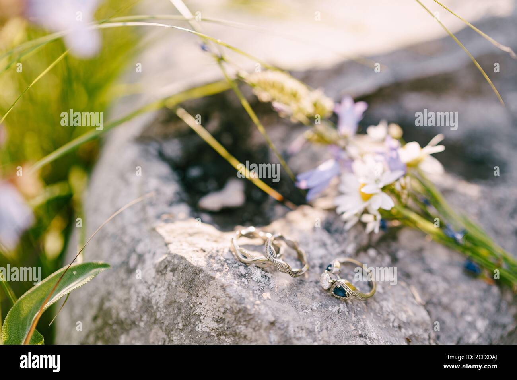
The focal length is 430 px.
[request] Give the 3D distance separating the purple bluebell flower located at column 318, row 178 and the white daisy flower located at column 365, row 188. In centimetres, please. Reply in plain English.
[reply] Just about 2.7 cm.
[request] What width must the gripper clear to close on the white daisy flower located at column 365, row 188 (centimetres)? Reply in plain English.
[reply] Somewhere near 2.7 cm.
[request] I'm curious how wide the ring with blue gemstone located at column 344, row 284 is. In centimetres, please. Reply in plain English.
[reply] 2.2 cm, roughly.
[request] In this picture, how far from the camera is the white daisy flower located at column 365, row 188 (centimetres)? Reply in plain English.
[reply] Depth: 17.8 cm.
